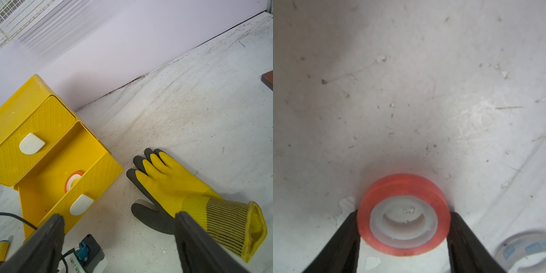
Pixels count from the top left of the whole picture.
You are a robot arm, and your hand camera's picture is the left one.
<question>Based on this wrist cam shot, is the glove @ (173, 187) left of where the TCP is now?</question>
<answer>no</answer>
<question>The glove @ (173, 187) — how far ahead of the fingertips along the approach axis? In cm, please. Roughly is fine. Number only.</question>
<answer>15</answer>
